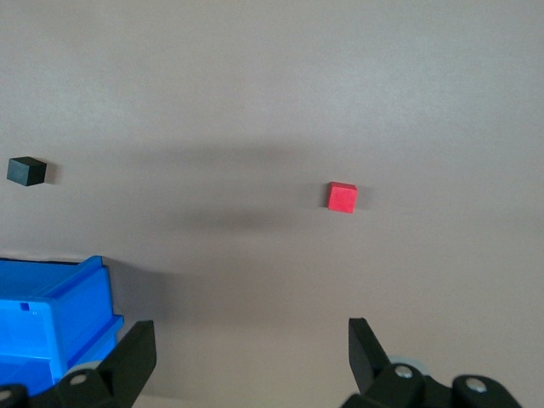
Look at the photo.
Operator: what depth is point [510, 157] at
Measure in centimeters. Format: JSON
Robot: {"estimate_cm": 44.6}
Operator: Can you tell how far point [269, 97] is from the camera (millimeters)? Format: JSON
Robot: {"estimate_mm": 468}
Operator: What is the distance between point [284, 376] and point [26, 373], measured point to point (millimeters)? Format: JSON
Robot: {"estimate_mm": 487}
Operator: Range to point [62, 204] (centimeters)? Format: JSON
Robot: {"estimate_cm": 56.0}
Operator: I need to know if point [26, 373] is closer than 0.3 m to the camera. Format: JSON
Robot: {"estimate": false}
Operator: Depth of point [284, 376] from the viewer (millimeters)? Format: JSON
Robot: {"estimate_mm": 591}
